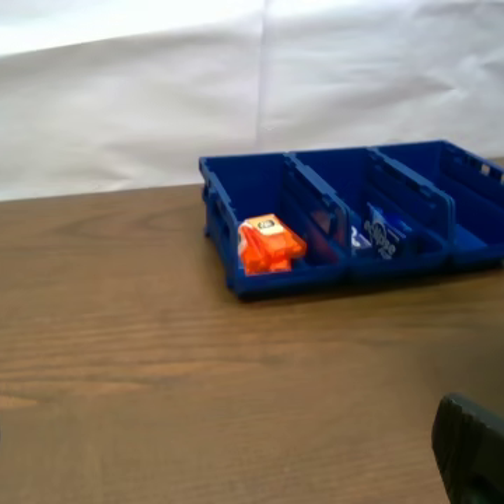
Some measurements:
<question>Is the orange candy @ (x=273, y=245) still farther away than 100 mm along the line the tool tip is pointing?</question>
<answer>yes</answer>
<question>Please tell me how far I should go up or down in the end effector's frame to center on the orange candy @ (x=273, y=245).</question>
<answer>down by 102 mm</answer>
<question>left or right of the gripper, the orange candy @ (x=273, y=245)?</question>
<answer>right</answer>
